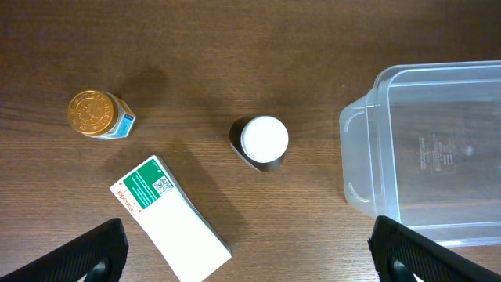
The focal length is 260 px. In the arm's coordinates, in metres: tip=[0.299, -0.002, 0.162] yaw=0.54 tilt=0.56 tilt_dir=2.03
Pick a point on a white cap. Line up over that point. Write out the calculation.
White cap: pixel (264, 135)
Going straight down, the gripper lands at: (241, 191)
Error right in the picture ≈ 0.012 m
Error up in the picture ≈ 0.044 m
Picture right, in the arm's axes = (cos(yaw), sin(yaw)) = (cos(0.54), sin(0.54)) = (0.858, 0.514)
Picture up, in the arm's axes = (-sin(yaw), cos(yaw)) = (-0.514, 0.858)
Move = error right * picture right + error up * picture up = 0.012 * (0.858, 0.514) + 0.044 * (-0.514, 0.858) = (-0.012, 0.044) m
Target = tip + move = (0.299, -0.002) + (-0.012, 0.044) = (0.287, 0.042) m
Distance to move = sqrt((-0.012)^2 + 0.044^2) = 0.046 m
Lined up to begin with (within 0.02 m)? 0.046 >= 0.02, so no
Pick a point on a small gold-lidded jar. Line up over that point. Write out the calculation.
Small gold-lidded jar: pixel (102, 117)
Going straight down, the gripper lands at: (241, 191)
Error right in the picture ≈ -0.120 m
Error up in the picture ≈ 0.065 m
Picture right, in the arm's axes = (cos(yaw), sin(yaw)) = (cos(0.54), sin(0.54)) = (0.858, 0.514)
Picture up, in the arm's axes = (-sin(yaw), cos(yaw)) = (-0.514, 0.858)
Move = error right * picture right + error up * picture up = -0.120 * (0.858, 0.514) + 0.065 * (-0.514, 0.858) = (-0.136, -0.006) m
Target = tip + move = (0.299, -0.002) + (-0.136, -0.006) = (0.163, -0.008) m
Distance to move = sqrt((-0.136)^2 + (-0.006)^2) = 0.136 m
Lined up to begin with (within 0.02 m)? 0.136 >= 0.02, so no
